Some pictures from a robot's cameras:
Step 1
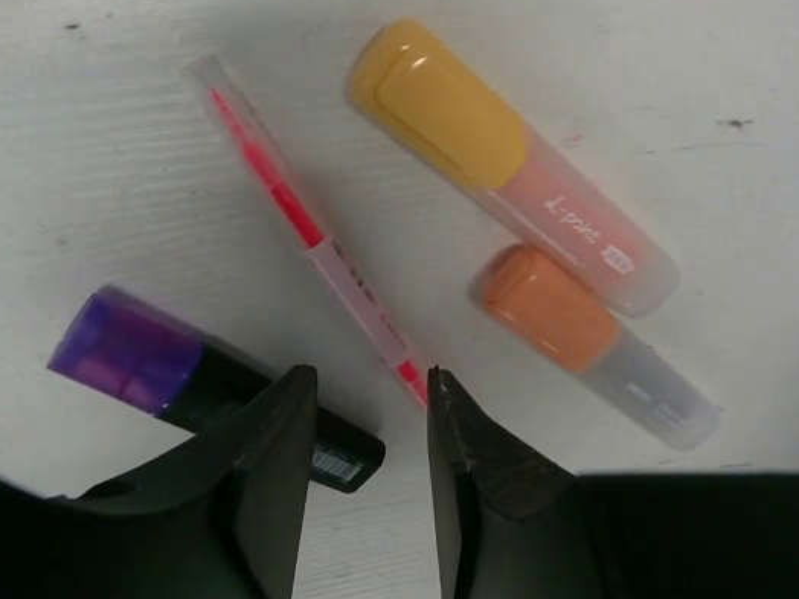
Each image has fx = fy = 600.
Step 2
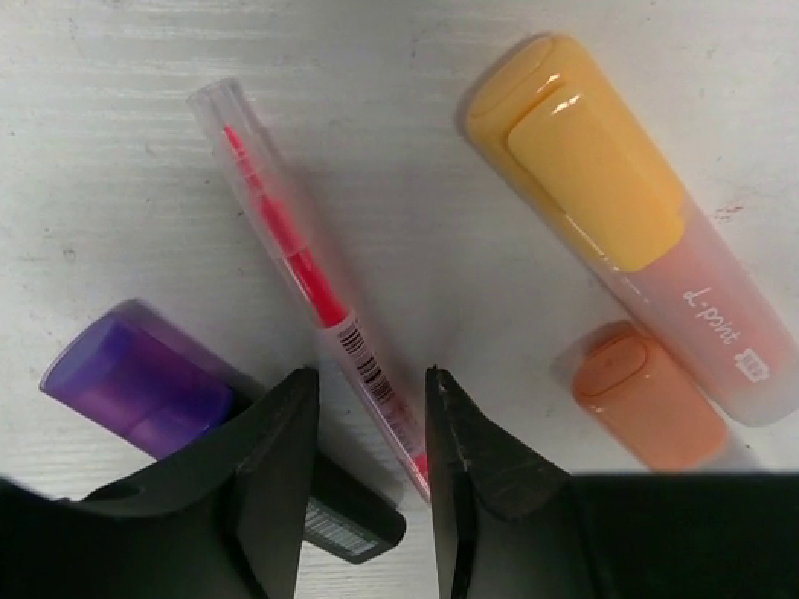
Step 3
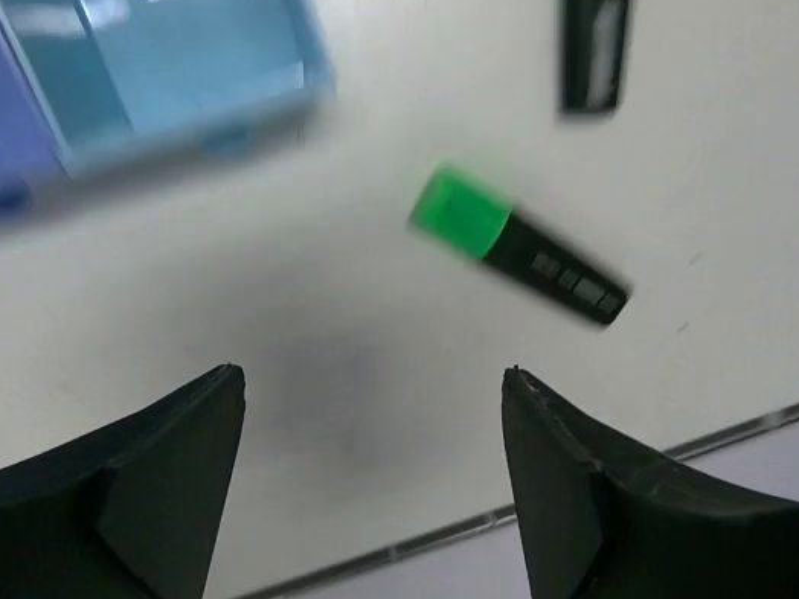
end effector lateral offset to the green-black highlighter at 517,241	right by 56 millimeters
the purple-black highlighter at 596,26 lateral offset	right by 81 millimeters
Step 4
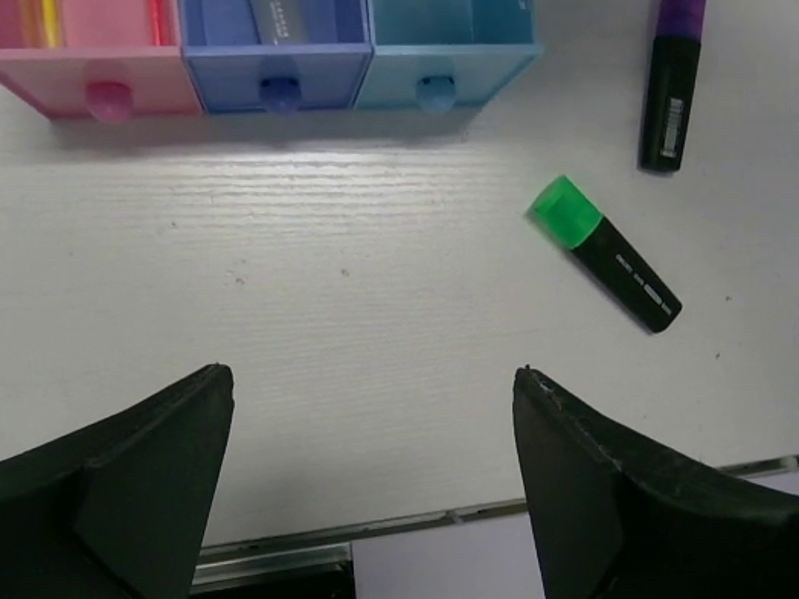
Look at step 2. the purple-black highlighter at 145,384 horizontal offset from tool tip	left by 47 millimeters
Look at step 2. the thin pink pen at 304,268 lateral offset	left by 13 millimeters
